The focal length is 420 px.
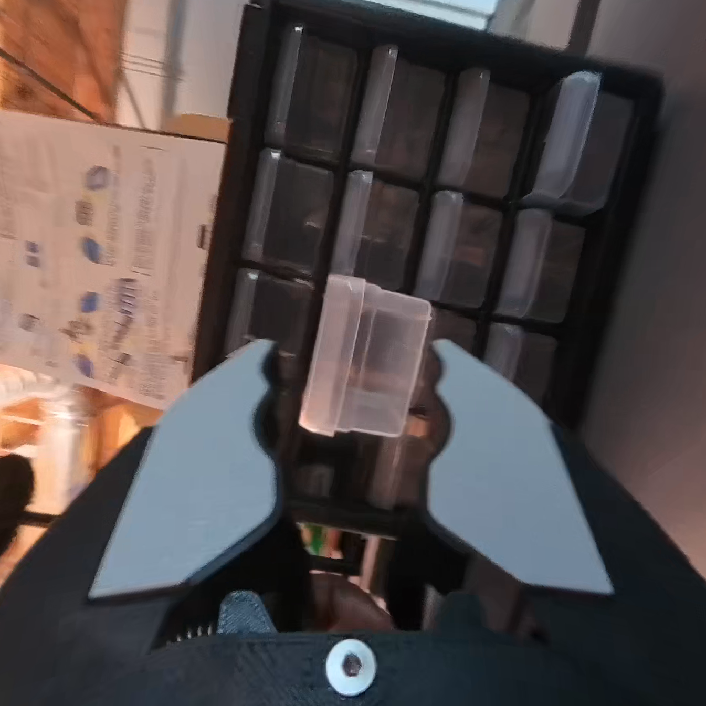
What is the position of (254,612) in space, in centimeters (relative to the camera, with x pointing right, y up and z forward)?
(-1.4, -3.6, 5.6)

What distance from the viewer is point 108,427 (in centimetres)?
472.9

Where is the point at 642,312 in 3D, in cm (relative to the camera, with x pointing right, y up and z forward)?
(14.0, 1.9, 20.6)

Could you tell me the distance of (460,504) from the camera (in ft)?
0.24

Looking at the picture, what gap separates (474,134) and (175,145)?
33.7 centimetres

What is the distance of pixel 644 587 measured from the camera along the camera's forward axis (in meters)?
0.06

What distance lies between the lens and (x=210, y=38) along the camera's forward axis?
430.9cm

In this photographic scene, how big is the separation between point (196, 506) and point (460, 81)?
23.9cm

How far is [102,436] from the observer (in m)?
4.71

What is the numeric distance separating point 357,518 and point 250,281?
0.14 metres

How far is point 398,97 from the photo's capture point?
225 mm

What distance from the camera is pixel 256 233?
0.22m

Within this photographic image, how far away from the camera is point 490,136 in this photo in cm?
22.8

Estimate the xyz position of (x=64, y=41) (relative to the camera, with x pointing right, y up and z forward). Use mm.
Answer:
(-2319, 2477, 3546)

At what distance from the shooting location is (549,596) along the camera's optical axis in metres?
0.06
